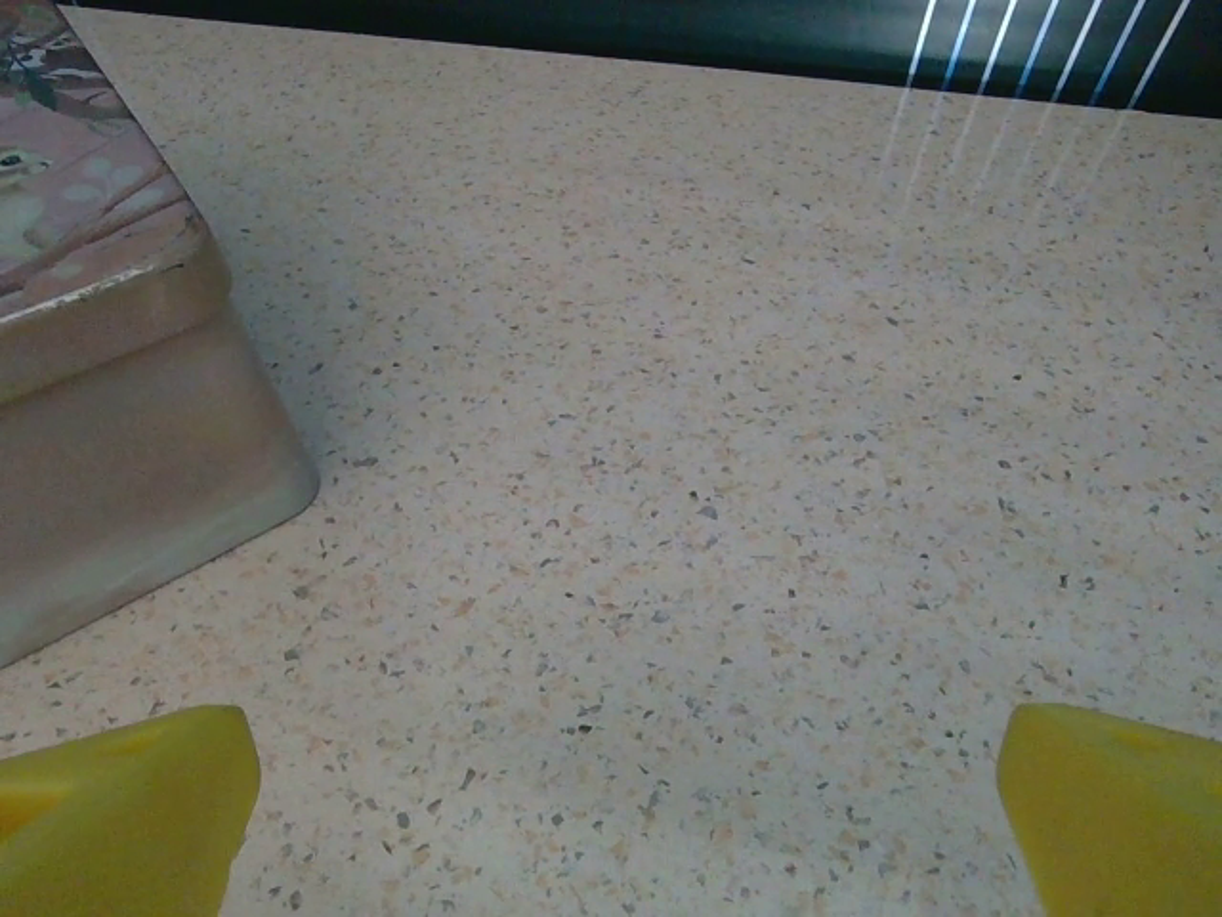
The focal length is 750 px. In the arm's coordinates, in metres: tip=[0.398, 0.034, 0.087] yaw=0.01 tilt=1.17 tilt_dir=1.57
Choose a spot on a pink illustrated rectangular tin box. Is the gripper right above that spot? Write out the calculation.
Pink illustrated rectangular tin box: at (105, 383)
Spot straight below the gripper: (617, 882)
Gap right in the picture ≈ -0.103 m
Gap up in the picture ≈ 0.075 m
Picture right, in the arm's axes = (cos(yaw), sin(yaw)) = (cos(0.01), sin(0.01)) = (1.000, 0.010)
Picture up, in the arm's axes = (-sin(yaw), cos(yaw)) = (-0.010, 1.000)
Move = gap right × picture right + gap up × picture up = -0.103 × (1.000, 0.010) + 0.075 × (-0.010, 1.000) = (-0.104, 0.074) m
Goal = tip + move = (0.398, 0.034) + (-0.104, 0.074) = (0.294, 0.108) m
Distance to move = √((-0.104)² + 0.074²) = 0.128 m
Lined up (within 0.02 m)? 0.128 ≥ 0.02, so no
